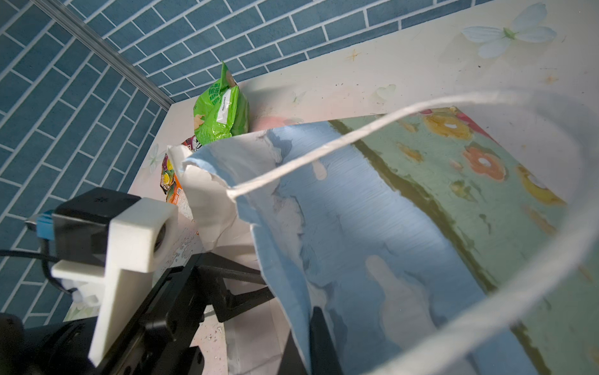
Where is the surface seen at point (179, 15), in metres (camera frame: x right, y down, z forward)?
(-0.286, -0.382, 0.532)

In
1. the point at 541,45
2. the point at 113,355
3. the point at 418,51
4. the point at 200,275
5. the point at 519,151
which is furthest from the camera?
the point at 418,51

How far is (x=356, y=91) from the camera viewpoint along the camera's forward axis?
1.395 feet

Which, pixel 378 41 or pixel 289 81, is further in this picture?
pixel 289 81

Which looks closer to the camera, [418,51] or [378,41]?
[418,51]

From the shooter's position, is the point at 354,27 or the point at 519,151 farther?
the point at 354,27

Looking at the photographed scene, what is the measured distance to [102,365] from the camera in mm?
108

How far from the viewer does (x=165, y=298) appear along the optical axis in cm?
13.7

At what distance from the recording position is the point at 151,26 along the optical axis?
57.2cm

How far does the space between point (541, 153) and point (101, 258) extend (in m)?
0.421

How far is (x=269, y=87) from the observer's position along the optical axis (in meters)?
0.563

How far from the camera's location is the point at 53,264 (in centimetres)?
12.7

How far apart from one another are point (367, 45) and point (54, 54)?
0.776m

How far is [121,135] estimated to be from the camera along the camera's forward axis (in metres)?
0.693

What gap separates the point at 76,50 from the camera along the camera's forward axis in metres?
0.606

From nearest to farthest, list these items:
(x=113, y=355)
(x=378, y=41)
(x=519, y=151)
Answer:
(x=113, y=355) < (x=519, y=151) < (x=378, y=41)

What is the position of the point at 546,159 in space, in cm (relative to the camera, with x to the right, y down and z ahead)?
(29.0, -3.1, 24.7)

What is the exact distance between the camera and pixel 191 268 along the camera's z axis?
0.158 meters

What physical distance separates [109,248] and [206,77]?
693mm

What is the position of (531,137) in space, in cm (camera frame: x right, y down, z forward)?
(29.0, -5.9, 26.4)

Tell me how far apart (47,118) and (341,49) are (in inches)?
29.16

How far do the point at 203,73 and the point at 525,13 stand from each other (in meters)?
0.731

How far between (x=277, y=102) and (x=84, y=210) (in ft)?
1.513
